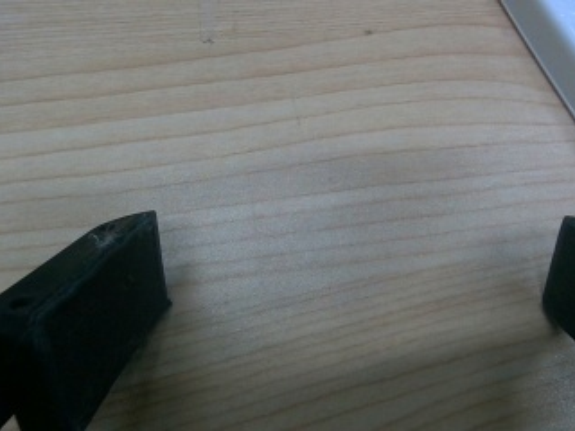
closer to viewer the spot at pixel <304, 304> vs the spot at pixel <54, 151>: The spot at pixel <304, 304>
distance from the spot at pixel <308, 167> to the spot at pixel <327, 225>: 1.9 cm
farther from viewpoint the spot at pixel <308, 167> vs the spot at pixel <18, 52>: The spot at pixel <18, 52>
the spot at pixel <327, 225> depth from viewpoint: 10.4 cm
